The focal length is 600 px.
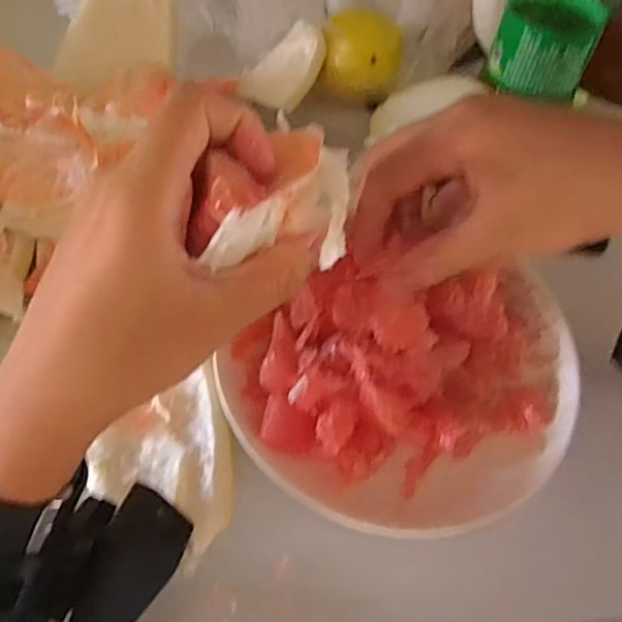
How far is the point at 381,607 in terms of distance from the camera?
282mm

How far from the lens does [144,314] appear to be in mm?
181

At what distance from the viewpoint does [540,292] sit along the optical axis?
0.33m

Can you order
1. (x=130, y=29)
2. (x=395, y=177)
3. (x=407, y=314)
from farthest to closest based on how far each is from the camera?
(x=130, y=29) > (x=407, y=314) > (x=395, y=177)

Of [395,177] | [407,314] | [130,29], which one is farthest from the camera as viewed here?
[130,29]

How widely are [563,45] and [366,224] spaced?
0.600 feet

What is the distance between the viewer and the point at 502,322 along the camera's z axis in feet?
1.02

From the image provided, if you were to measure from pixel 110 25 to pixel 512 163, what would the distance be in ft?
0.99

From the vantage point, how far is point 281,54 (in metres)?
0.39

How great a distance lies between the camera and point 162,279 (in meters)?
0.18

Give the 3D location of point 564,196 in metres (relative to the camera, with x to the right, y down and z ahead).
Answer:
(0.092, -0.042, 0.222)

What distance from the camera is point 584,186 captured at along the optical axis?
0.711ft

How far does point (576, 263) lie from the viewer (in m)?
0.39

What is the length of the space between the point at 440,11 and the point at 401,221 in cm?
20.9

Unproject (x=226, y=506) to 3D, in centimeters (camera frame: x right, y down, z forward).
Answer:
(-3.6, 8.3, 25.7)

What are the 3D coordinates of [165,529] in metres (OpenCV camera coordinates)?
(-0.054, 0.081, 0.222)

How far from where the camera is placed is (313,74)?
1.280 ft

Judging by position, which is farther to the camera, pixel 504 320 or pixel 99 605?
pixel 504 320

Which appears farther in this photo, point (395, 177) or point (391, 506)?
point (391, 506)

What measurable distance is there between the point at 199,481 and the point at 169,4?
1.044 ft

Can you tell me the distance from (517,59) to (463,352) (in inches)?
7.12

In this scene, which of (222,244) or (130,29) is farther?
(130,29)

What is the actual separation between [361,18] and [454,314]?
21.0cm
